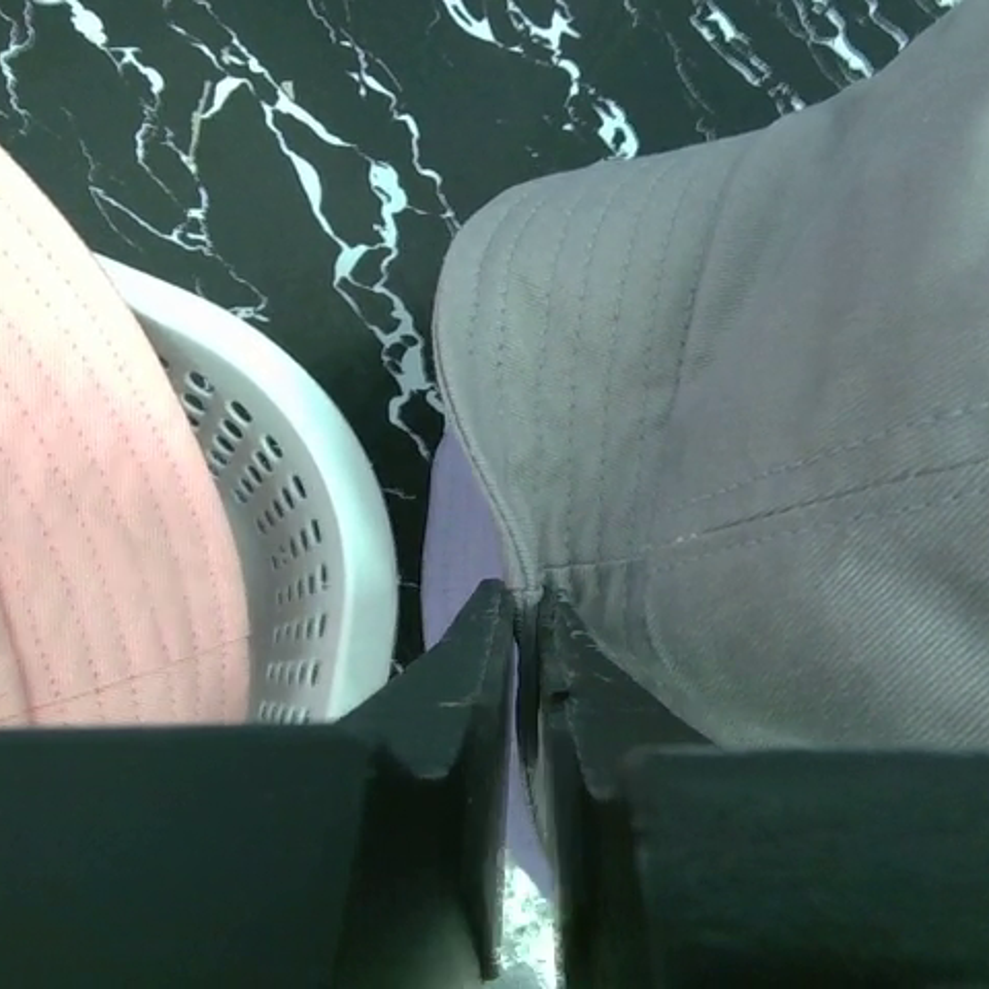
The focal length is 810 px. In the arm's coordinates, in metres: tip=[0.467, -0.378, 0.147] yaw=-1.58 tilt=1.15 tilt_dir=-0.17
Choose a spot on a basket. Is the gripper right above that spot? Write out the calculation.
Basket: at (287, 464)
Spot straight below the gripper: (530, 606)
Offset right in the image ≈ -0.043 m
Offset up in the image ≈ 0.038 m
Image right, in the arm's axes = (cos(yaw), sin(yaw)) = (cos(-1.58), sin(-1.58)) = (-0.009, -1.000)
Image up, in the arm's axes = (-sin(yaw), cos(yaw)) = (1.000, -0.009)
Move = offset right · image right + offset up · image up = -0.043 · (-0.009, -1.000) + 0.038 · (1.000, -0.009) = (0.038, 0.043) m
New position = tip + move = (0.467, -0.378) + (0.038, 0.043) = (0.505, -0.335) m
Length of the move = √(0.038² + 0.043²) = 0.057 m
Lined up (within 0.02 m)? 0.057 ≥ 0.02, so no
